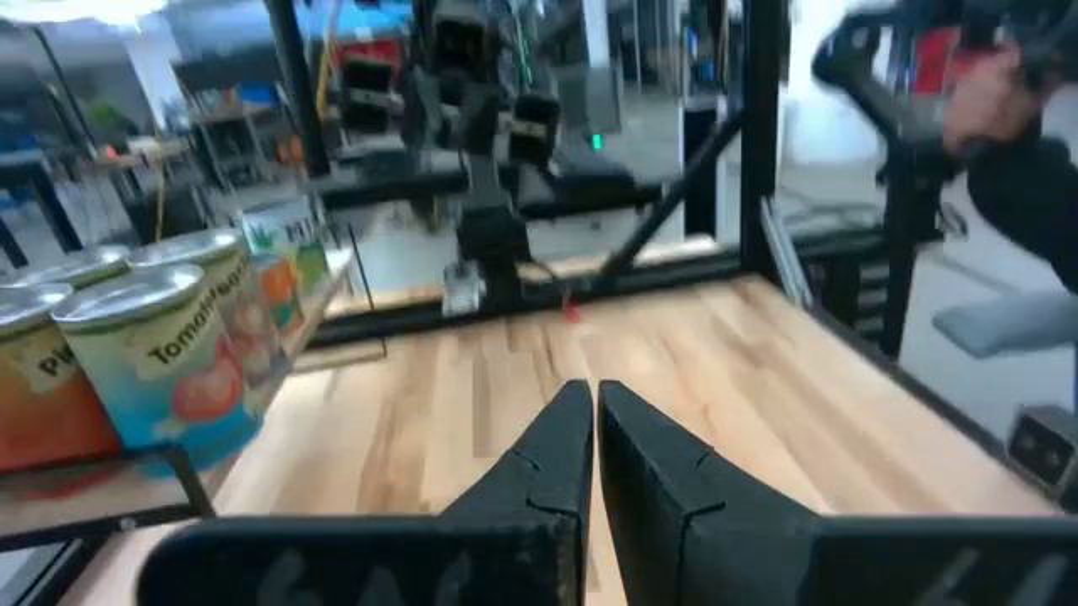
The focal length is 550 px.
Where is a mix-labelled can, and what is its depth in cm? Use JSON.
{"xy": [54, 419], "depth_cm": 27.5}
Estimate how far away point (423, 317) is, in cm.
75.5
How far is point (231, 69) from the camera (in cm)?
445.5
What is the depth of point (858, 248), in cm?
76.8
